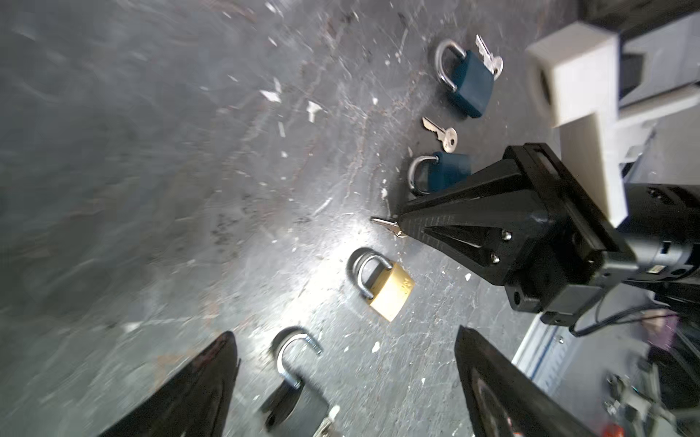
In terms of depth, which comes first from the camera: the brass padlock seen at (387,293) or the key seen at (492,61)? brass padlock
How wide does the hand have to open to take the brass padlock seen at (387,293) in millimetres? Digits only. 33
Depth-wise, which is further back, the dark lock seen at (295,407) or the blue padlock seen at (450,166)? blue padlock
